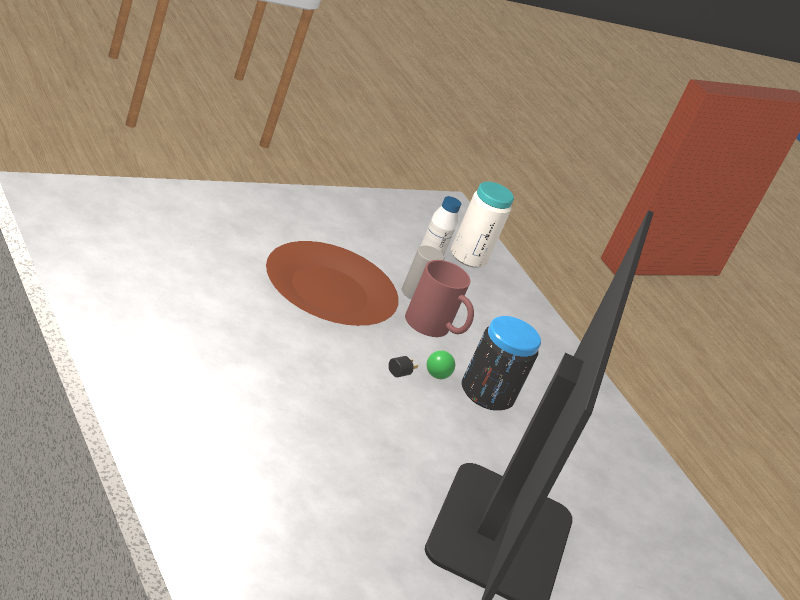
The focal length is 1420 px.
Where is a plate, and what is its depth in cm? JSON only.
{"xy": [332, 283], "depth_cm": 220.8}
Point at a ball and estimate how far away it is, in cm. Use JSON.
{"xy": [440, 364], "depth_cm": 207.5}
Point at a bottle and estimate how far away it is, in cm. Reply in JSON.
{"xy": [442, 225], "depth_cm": 233.5}
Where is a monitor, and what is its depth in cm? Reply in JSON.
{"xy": [531, 472], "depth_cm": 176.8}
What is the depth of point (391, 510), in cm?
183.0
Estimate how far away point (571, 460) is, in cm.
205.0
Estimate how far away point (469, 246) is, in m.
2.37
